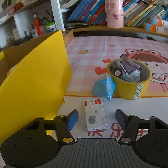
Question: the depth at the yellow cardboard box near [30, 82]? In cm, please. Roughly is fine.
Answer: 10 cm.

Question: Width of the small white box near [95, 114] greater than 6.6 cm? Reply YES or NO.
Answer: NO.

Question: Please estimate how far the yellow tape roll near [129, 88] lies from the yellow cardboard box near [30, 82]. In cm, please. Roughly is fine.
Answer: 15 cm.

